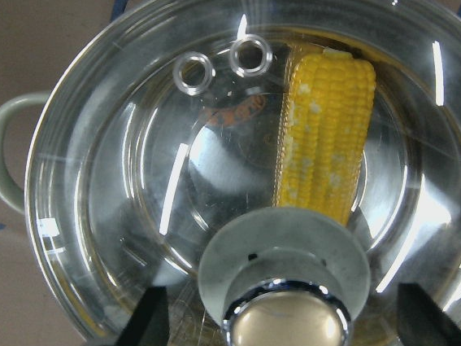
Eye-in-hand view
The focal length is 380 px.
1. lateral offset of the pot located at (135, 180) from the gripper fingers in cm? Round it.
left by 9
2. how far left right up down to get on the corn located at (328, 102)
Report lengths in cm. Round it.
right by 3, up by 8
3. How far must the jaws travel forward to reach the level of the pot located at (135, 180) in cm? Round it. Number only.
10
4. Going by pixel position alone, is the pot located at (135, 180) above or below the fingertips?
above
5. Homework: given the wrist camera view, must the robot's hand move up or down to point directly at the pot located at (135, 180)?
up
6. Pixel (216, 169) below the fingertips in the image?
no
